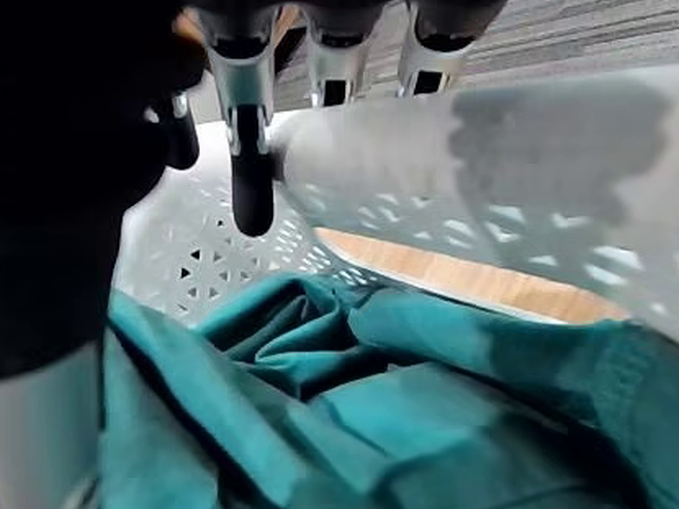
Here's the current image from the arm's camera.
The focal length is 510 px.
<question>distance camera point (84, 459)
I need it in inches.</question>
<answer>2.9 inches</answer>
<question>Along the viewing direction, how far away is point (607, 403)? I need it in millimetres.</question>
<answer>103 millimetres</answer>
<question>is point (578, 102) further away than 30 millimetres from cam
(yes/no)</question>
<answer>yes</answer>
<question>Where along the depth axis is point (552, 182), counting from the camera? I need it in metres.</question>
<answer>0.084 metres</answer>
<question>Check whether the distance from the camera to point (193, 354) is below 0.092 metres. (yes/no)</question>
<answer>no</answer>
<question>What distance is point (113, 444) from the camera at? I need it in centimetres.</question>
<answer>12.6 centimetres</answer>
